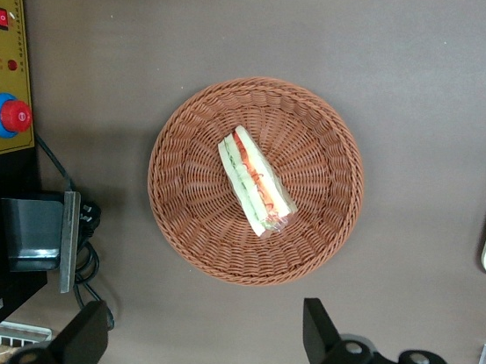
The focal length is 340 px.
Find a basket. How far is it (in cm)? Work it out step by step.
Position in the image: (302, 137)
Edge pixels: (148, 181), (362, 181)
Span in the image = 362 − 148 = 214 px
Physical span ≈ 29.0 cm
Distance = focal length × physical span ÷ span in the image = 340 × 29.0 ÷ 214 = 46.1 cm
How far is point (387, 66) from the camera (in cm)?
47.4
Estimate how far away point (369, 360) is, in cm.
9.8
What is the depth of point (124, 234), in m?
0.55
